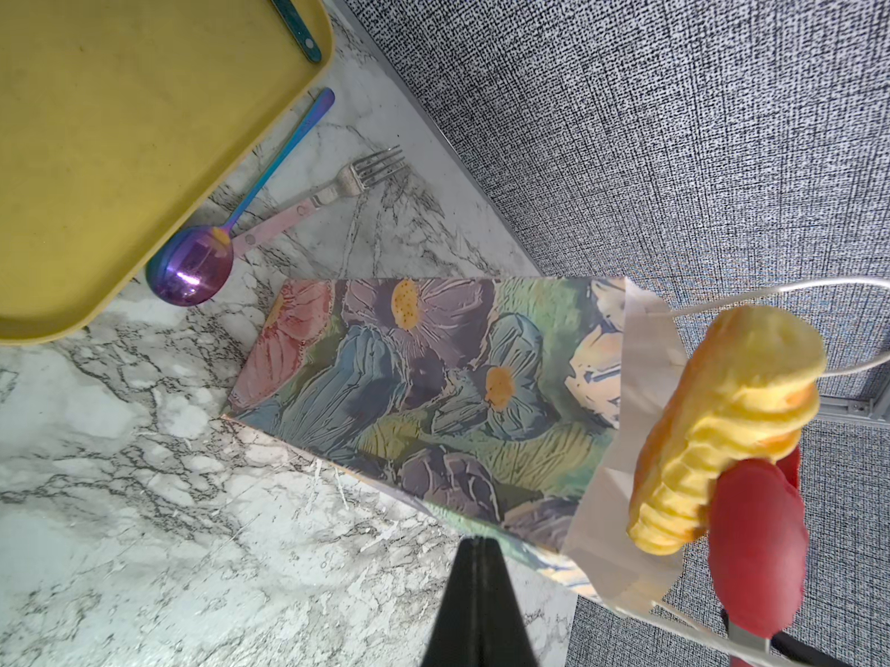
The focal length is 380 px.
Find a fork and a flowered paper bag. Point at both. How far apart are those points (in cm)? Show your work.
Fork: pixel (372, 169), depth ≈ 35.9 cm
Flowered paper bag: pixel (484, 393), depth ≈ 15.3 cm
Gap across the image ≈ 20.2 cm
Depth gap = 35.9 - 15.3 = 20.6 cm
Distance = √(gap across the image² + depth gap²) = √(20.2² + 20.6²) = 28.9 cm
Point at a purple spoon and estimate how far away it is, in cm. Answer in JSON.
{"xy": [188, 269], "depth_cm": 24.2}
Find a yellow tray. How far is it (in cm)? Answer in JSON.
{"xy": [95, 110], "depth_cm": 21.3}
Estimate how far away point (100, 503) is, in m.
0.22
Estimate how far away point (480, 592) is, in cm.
7.3
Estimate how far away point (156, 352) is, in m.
0.24
